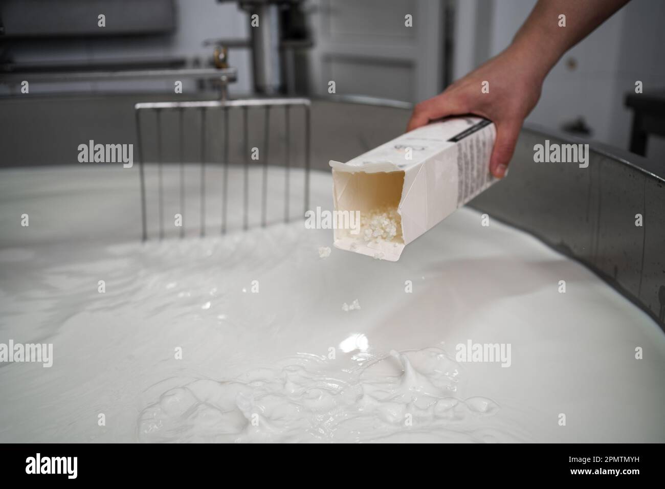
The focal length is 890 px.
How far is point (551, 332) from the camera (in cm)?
86.2
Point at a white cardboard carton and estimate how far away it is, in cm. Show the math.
Position in the image: (415, 180)
Edge pixels: (334, 230), (494, 134)
Size in pixels = sqrt((494 - 334)^2 + (230 - 134)^2) = 187 px
True size ≈ 17.0 cm
Distance from the camera = focal length * true size / size in pixels = 890 * 17.0 / 187 = 80.9 cm
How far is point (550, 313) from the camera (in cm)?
89.4
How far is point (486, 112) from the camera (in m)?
0.892
